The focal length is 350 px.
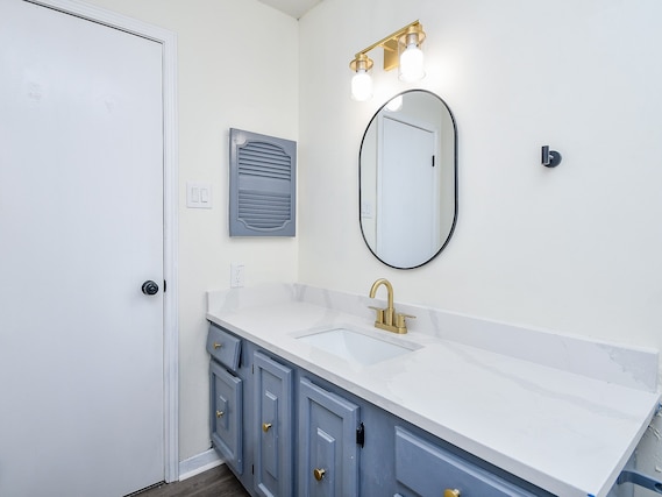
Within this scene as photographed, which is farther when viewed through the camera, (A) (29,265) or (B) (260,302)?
(B) (260,302)

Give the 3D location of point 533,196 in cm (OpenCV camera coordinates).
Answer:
(65, -17, 110)

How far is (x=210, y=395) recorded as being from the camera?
73.2 inches

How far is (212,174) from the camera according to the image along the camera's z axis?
72.1 inches

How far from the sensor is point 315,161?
200 cm

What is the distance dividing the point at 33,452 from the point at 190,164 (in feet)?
4.42

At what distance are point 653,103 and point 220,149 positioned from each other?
67.4 inches

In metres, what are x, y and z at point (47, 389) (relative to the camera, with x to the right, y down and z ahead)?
(-1.13, 0.56, 1.47)

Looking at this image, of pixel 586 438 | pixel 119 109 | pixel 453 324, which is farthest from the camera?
pixel 119 109

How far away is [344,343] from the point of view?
1.58 meters

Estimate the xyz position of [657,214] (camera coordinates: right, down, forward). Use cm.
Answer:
(84, -9, 87)

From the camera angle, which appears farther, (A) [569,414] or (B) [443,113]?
(B) [443,113]

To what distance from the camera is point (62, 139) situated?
4.79ft

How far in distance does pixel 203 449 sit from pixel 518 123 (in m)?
2.04

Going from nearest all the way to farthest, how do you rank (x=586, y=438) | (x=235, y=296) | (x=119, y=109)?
1. (x=586, y=438)
2. (x=119, y=109)
3. (x=235, y=296)

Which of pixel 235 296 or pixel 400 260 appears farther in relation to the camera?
pixel 235 296

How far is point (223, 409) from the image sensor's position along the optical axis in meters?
1.73

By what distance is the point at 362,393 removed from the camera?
930 millimetres

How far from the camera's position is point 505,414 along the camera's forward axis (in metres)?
0.77

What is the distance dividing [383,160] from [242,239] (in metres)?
0.87

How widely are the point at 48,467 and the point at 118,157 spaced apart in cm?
130

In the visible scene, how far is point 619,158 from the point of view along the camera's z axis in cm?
92

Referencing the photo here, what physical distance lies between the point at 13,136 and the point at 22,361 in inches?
33.7
